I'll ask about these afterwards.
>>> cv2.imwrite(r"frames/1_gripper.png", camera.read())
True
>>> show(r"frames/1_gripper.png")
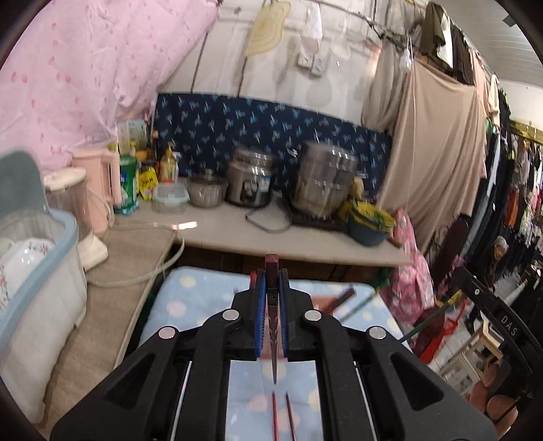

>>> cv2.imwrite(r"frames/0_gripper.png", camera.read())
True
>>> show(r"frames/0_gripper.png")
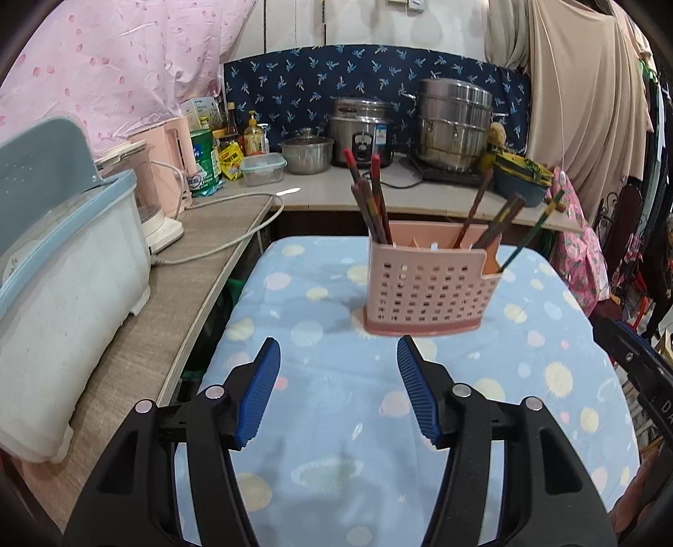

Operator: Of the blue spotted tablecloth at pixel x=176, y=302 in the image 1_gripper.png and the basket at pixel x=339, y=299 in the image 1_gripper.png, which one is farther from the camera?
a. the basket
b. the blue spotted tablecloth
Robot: b.
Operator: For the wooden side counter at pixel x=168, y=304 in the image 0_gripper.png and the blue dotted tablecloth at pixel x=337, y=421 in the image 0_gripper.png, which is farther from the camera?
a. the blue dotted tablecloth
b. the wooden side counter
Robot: b.
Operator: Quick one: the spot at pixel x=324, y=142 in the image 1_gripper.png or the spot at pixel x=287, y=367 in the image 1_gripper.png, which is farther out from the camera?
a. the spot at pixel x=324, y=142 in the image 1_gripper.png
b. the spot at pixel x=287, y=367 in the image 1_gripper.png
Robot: a.
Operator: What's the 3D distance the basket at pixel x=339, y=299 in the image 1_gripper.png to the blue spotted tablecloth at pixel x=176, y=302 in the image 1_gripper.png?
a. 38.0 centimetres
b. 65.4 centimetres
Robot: a.
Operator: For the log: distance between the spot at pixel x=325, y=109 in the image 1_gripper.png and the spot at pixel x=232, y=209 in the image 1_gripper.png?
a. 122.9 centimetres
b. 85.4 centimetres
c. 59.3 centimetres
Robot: b.
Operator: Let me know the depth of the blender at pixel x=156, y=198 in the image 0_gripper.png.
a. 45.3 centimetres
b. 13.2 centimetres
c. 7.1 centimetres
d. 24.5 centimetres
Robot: a.
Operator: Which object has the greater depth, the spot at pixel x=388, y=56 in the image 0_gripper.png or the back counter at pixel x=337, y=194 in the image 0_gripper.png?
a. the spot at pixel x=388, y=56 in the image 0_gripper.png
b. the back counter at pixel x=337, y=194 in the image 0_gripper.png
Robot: a.
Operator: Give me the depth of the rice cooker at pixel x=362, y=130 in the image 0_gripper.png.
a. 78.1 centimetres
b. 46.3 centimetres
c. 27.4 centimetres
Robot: a.
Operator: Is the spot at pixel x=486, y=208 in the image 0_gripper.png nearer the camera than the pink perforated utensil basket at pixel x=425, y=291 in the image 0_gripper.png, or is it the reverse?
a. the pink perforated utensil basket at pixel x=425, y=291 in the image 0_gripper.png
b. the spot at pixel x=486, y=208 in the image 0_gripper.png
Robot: a.
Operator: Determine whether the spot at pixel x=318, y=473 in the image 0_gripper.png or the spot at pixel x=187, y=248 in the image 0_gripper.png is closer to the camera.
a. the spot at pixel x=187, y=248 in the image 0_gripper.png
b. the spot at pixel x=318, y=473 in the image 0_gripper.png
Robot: b.
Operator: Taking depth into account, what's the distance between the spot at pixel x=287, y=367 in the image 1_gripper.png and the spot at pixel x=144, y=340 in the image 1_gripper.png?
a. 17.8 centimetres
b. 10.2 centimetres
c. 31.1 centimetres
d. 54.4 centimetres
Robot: c.
